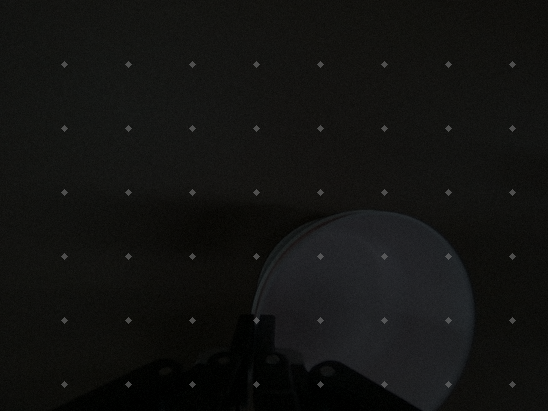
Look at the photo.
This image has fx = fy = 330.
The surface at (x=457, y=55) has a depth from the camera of 21.7 cm.
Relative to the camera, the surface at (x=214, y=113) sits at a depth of 18.6 cm.
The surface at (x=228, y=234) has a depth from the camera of 19.8 cm.
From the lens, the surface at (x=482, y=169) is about 23.4 cm away.
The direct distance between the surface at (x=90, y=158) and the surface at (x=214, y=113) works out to 7.0 cm.
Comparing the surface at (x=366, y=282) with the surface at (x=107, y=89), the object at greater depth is the surface at (x=366, y=282).
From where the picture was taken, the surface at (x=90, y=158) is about 17.5 cm away.
